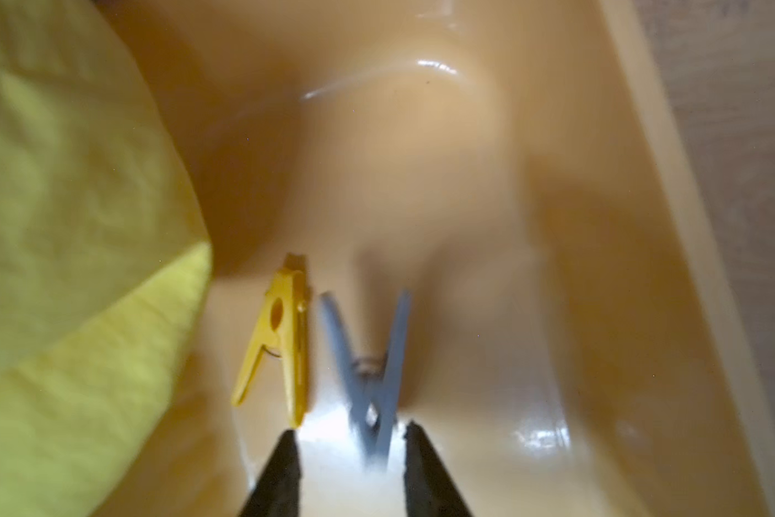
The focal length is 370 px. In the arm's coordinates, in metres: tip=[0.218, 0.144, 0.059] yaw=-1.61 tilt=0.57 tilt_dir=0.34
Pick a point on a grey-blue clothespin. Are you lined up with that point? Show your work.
Grey-blue clothespin: at (373, 366)
Spot straight below the gripper: (367, 397)
Offset right in the picture ~ 0.001 m
Offset up in the picture ~ 0.007 m
Picture right, in the arm's axes = (cos(yaw), sin(yaw)) = (cos(-1.61), sin(-1.61)) = (-0.039, -0.999)
Picture up, in the arm's axes = (-sin(yaw), cos(yaw)) = (0.999, -0.039)
Move = offset right * picture right + offset up * picture up = 0.001 * (-0.039, -0.999) + 0.007 * (0.999, -0.039) = (0.007, -0.001) m
Target = tip + move = (0.218, 0.144) + (0.007, -0.001) = (0.225, 0.143) m
Length of the move = sqrt(0.007**2 + (-0.001)**2) = 0.007 m
Lined up (within 0.02 m)? 0.007 < 0.02, so yes
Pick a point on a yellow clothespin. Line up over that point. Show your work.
Yellow clothespin: at (279, 344)
Spot straight below the gripper: (367, 397)
Offset right in the picture ~ -0.033 m
Offset up in the picture ~ 0.015 m
Picture right, in the arm's axes = (cos(yaw), sin(yaw)) = (cos(-1.61), sin(-1.61)) = (-0.039, -0.999)
Picture up, in the arm's axes = (-sin(yaw), cos(yaw)) = (0.999, -0.039)
Move = offset right * picture right + offset up * picture up = -0.033 * (-0.039, -0.999) + 0.015 * (0.999, -0.039) = (0.016, 0.032) m
Target = tip + move = (0.218, 0.144) + (0.016, 0.032) = (0.234, 0.176) m
Length of the move = sqrt(0.016**2 + 0.032**2) = 0.036 m
Lined up before moving (within 0.02 m)? 0.036 >= 0.02, so no
